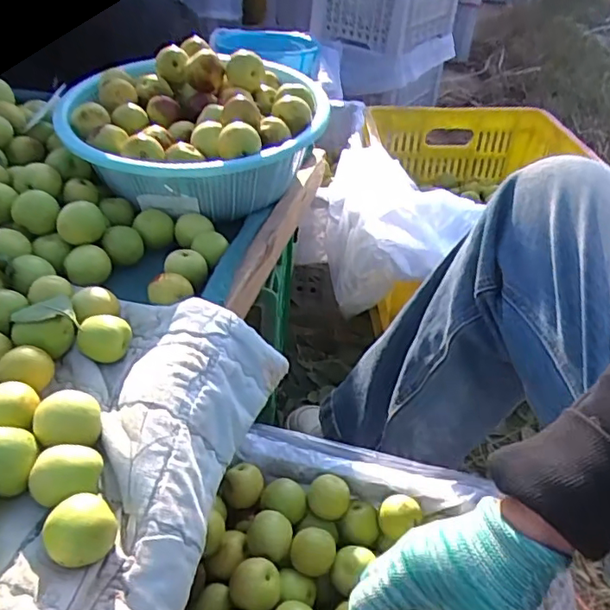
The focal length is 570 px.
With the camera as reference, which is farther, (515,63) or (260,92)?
(515,63)

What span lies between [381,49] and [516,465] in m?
1.427

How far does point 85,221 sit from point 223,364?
0.188 metres

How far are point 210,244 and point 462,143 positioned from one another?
80.4cm

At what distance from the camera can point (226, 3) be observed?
218.2 centimetres

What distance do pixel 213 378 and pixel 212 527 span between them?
0.488ft

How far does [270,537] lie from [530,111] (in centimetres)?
97.8

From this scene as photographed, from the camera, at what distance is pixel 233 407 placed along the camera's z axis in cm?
39.4

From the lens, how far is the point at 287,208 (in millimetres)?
603

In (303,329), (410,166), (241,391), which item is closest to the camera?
(241,391)

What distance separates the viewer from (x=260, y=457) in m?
0.511

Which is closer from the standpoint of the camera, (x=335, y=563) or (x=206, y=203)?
(x=335, y=563)

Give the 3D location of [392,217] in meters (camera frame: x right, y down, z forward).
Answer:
(0.106, -0.106, 0.688)

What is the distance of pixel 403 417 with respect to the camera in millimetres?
561

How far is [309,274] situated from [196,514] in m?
0.702

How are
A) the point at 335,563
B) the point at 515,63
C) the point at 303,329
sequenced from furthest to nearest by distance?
1. the point at 515,63
2. the point at 303,329
3. the point at 335,563

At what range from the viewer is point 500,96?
1.943 meters

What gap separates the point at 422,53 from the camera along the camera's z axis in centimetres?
156.3

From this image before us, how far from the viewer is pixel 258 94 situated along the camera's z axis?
61.1 centimetres

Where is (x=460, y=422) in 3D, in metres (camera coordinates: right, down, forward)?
(0.143, 0.108, 0.529)

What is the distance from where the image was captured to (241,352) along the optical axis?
0.412 metres

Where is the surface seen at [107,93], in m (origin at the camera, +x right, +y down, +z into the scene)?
(-0.199, -0.213, 0.575)

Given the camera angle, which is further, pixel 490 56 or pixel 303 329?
pixel 490 56
